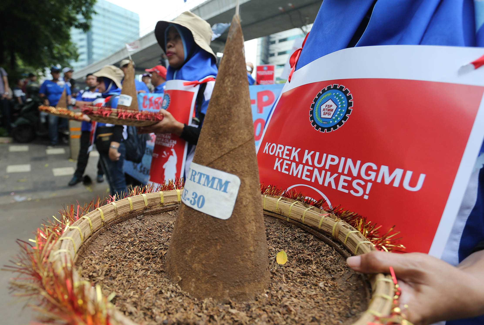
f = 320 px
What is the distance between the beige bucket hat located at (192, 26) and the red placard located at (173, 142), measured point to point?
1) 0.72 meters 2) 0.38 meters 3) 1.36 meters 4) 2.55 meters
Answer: 1) 0.72 meters
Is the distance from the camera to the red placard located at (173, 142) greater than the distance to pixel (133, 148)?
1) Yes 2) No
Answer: 2) No
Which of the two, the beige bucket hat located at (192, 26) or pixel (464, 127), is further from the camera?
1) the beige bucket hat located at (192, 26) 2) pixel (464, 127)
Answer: 1) the beige bucket hat located at (192, 26)
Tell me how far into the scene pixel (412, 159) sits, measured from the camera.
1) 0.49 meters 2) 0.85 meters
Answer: 2) 0.85 meters
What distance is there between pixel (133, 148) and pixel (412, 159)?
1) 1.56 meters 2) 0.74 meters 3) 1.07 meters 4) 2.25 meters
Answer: 4) 2.25 meters
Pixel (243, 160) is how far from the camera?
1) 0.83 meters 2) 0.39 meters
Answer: 1) 0.83 meters
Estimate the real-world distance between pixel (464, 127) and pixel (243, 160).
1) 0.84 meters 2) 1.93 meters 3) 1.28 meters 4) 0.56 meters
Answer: 4) 0.56 meters
